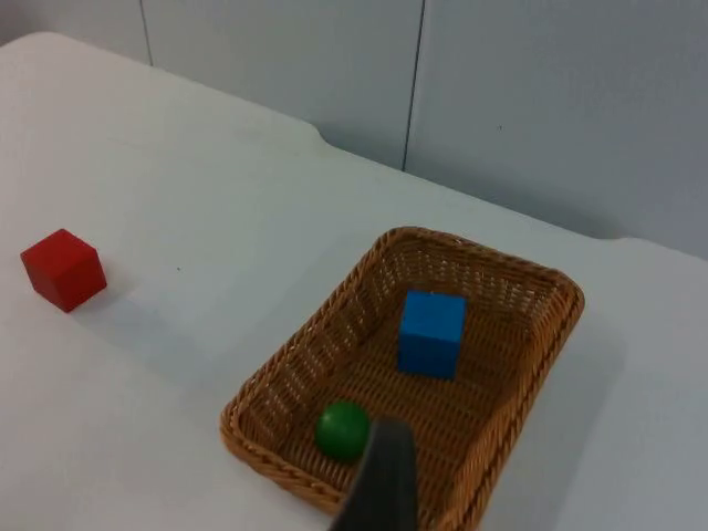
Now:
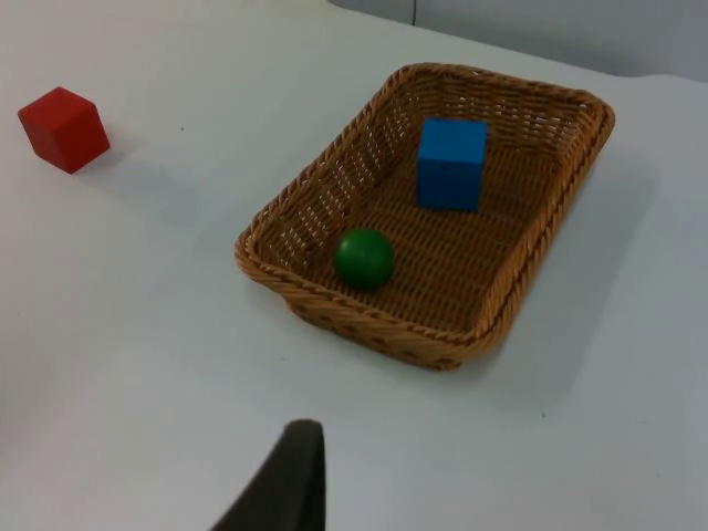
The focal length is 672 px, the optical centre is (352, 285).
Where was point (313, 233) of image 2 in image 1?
[297, 397]
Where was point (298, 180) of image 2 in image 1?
[285, 347]
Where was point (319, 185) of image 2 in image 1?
[305, 351]
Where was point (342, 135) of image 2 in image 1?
[329, 300]
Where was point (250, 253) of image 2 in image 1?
[234, 428]
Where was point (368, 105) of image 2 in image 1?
[356, 269]
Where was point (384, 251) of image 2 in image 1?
[363, 427]
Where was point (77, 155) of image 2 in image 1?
[75, 295]
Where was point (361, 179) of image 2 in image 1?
[345, 340]
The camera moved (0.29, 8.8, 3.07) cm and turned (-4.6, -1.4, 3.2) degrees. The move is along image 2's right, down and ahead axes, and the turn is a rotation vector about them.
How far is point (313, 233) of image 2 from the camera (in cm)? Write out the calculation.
Match in image 1: (297, 397)
Lens distortion: small
Corrected for the turn = (297, 397) rotated by (4.6, 1.4, -3.2) degrees = (319, 344)
Shift in y = 344 − 233 = 111 px
Pixels from centre = 344 − 285 = 59 px
Depth = (focal length × move down − pixels from centre × move ahead) ÷ shift = (672 × 8.8 − 59 × 3.07) ÷ 111 = (5913.6 − 181.13) ÷ 111 = 5732.47 ÷ 111 = 51.6 cm
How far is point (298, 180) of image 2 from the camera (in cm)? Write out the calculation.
Match in image 1: (285, 347)
Lens distortion: small
Corrected for the turn = (285, 347) rotated by (4.6, 1.4, -3.2) degrees = (304, 296)
Shift in y = 296 − 180 = 116 px
Pixels from centre = 296 − 285 = 11 px
Depth = (focal length × move down − pixels from centre × move ahead) ÷ shift = (672 × 8.8 − 11 × 3.07) ÷ 116 = (5913.6 − 33.77) ÷ 116 = 5879.83 ÷ 116 = 50.7 cm
